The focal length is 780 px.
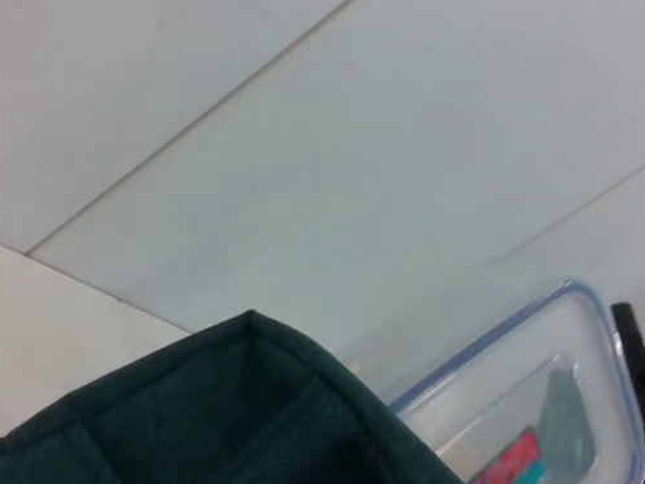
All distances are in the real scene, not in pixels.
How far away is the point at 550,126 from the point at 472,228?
0.110m

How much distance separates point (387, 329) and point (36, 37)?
45.6cm

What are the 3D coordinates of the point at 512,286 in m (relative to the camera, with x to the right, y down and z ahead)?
(0.184, 0.043, 0.769)

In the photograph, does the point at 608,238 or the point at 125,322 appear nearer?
the point at 125,322

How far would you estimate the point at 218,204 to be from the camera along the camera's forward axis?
0.527 metres

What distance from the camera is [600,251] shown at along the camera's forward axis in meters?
0.784

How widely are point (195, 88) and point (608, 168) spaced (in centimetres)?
38.5

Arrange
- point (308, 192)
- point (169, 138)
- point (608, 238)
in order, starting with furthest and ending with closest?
point (608, 238) → point (308, 192) → point (169, 138)

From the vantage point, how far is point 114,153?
0.459 meters

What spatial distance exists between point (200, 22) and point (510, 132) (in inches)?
10.49

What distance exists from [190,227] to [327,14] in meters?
0.176

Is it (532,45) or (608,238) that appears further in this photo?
(608,238)

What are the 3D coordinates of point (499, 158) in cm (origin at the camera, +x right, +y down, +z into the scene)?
(13.4, -6.4, 60.2)

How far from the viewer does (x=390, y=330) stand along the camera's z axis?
0.752 m

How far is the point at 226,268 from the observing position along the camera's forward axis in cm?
58.4

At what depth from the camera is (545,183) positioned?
65.2cm

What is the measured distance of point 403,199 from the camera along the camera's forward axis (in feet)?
1.955

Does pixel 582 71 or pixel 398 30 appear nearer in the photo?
pixel 398 30

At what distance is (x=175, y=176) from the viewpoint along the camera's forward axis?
492mm

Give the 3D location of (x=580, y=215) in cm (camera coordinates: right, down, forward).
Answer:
(23.0, -2.3, 71.4)

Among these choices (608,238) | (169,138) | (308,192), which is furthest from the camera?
(608,238)

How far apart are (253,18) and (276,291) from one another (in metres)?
0.262

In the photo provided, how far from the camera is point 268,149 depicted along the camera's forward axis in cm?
50.4
